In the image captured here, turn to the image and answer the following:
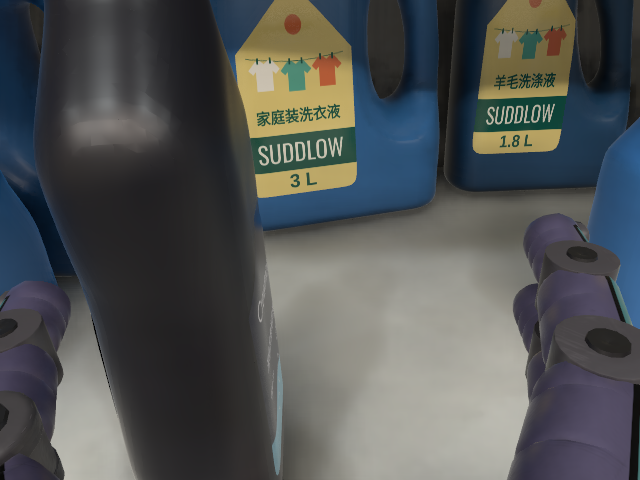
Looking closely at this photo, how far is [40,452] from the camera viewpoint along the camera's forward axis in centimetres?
6.1

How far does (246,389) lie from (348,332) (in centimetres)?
16.5

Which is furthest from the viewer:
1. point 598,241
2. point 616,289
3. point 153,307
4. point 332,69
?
point 332,69

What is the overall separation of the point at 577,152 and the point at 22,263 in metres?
0.504

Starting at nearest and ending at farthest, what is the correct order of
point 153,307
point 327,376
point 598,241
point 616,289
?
point 616,289, point 153,307, point 598,241, point 327,376

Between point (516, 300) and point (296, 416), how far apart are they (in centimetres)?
19.4

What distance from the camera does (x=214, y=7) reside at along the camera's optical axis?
0.373 m

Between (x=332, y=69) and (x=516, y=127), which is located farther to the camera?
(x=516, y=127)

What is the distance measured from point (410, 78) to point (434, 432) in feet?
1.118

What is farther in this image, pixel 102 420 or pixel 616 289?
pixel 102 420

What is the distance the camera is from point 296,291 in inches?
14.65

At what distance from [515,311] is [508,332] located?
0.791 feet

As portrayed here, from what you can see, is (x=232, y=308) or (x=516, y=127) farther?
(x=516, y=127)

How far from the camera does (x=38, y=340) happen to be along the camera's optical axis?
7.7 centimetres

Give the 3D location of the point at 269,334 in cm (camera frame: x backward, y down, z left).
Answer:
(-19.5, 3.9, 2.1)

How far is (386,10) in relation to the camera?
1.734 ft

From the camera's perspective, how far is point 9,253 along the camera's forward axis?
29.4 cm

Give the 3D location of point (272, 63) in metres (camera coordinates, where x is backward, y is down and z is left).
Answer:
(-0.390, -0.144, 0.039)

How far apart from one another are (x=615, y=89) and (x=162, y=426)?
524mm

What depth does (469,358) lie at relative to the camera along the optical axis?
0.296m

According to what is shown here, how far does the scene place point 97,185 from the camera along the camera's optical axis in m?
0.118

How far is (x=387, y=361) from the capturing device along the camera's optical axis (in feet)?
0.977

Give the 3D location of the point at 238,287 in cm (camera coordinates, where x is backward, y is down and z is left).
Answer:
(-15.4, 1.5, 2.6)
